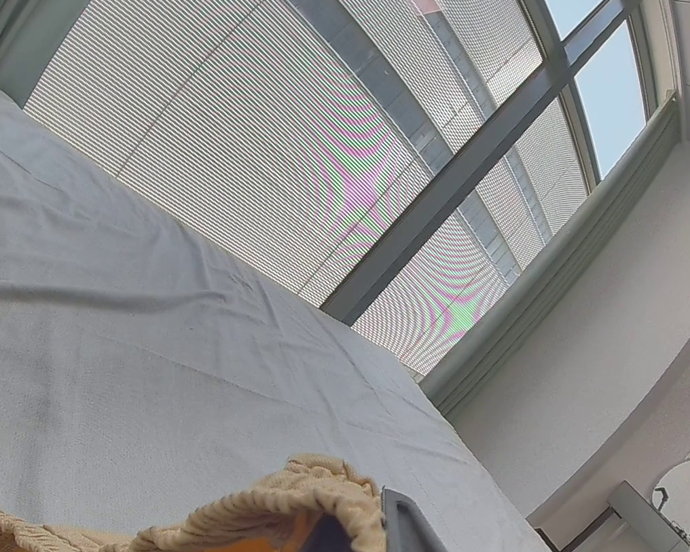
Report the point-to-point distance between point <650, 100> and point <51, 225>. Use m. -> 3.22
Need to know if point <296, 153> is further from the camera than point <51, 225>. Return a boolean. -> True
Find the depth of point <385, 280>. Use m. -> 1.49
